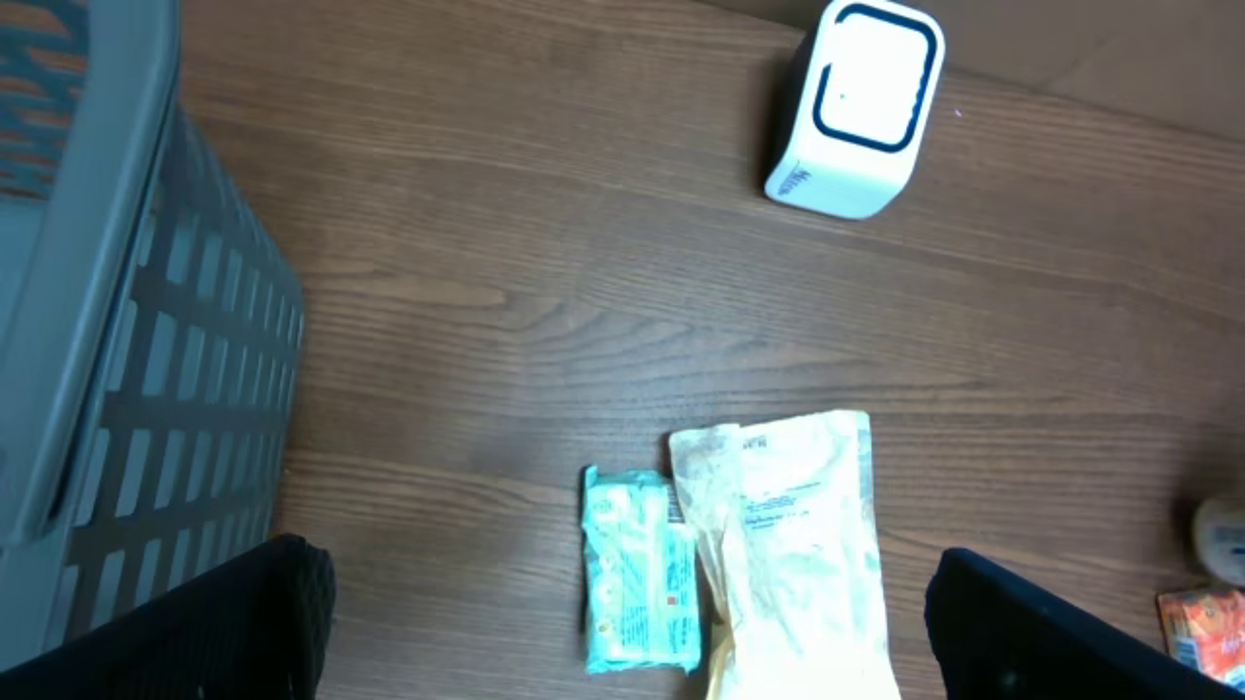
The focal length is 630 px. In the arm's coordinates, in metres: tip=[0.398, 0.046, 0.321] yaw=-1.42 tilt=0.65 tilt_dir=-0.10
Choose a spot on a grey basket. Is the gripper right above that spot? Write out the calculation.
Grey basket: at (152, 298)
Where the gripper would land: (529, 484)
Error right in the picture ≈ -0.121 m
Error up in the picture ≈ 0.061 m
Picture right, in the arm's axes = (cos(yaw), sin(yaw)) = (cos(-1.42), sin(-1.42)) = (0.150, -0.989)
Picture up, in the arm's axes = (-sin(yaw), cos(yaw)) = (0.989, 0.150)
Move = error right · picture right + error up · picture up = -0.121 · (0.150, -0.989) + 0.061 · (0.989, 0.150) = (0.042, 0.129) m
Goal = tip + move = (0.398, 0.046) + (0.042, 0.129) = (0.440, 0.175) m
Length of the move = √(0.042² + 0.129²) = 0.136 m
Lined up (within 0.02 m)? 0.136 ≥ 0.02, so no
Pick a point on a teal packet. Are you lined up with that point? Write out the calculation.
Teal packet: at (642, 615)
Where the gripper would land: (529, 484)
Error right in the picture ≈ 0.071 m
Error up in the picture ≈ -0.079 m
Picture right, in the arm's axes = (cos(yaw), sin(yaw)) = (cos(-1.42), sin(-1.42)) = (0.150, -0.989)
Picture up, in the arm's axes = (-sin(yaw), cos(yaw)) = (0.989, 0.150)
Move = error right · picture right + error up · picture up = 0.071 · (0.150, -0.989) + (-0.079) · (0.989, 0.150) = (-0.067, -0.082) m
Goal = tip + move = (0.398, 0.046) + (-0.067, -0.082) = (0.331, -0.036) m
Length of the move = √((-0.067)² + (-0.082)²) = 0.106 m
Lined up (within 0.02 m)? 0.106 ≥ 0.02, so no
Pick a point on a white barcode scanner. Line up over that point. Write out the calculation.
White barcode scanner: at (866, 65)
Where the gripper would land: (529, 484)
Error right in the picture ≈ 0.206 m
Error up in the picture ≈ 0.274 m
Picture right, in the arm's axes = (cos(yaw), sin(yaw)) = (cos(-1.42), sin(-1.42)) = (0.150, -0.989)
Picture up, in the arm's axes = (-sin(yaw), cos(yaw)) = (0.989, 0.150)
Move = error right · picture right + error up · picture up = 0.206 · (0.150, -0.989) + 0.274 · (0.989, 0.150) = (0.302, -0.163) m
Goal = tip + move = (0.398, 0.046) + (0.302, -0.163) = (0.700, -0.117) m
Length of the move = √(0.302² + (-0.163)²) = 0.343 m
Lined up before the move (within 0.02 m)? 0.343 ≥ 0.02, so no
